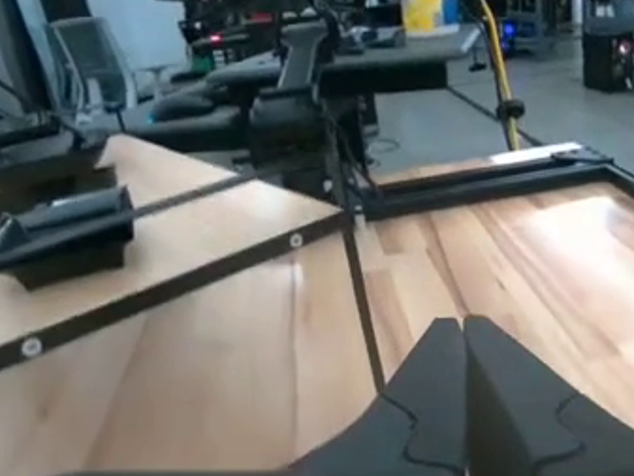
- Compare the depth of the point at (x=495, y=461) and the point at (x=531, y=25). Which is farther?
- The point at (x=531, y=25)
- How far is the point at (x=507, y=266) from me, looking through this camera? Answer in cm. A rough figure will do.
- 56 cm
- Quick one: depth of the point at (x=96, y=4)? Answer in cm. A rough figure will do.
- 510 cm
